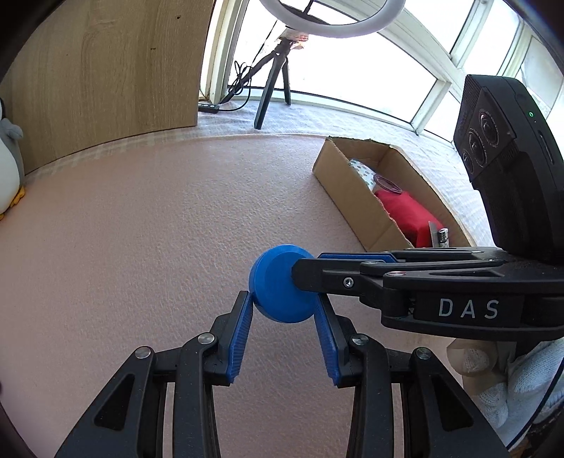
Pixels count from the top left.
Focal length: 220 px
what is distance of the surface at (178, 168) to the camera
25.6cm.

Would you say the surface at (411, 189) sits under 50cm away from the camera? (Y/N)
Y.

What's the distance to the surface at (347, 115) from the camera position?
57.8cm.

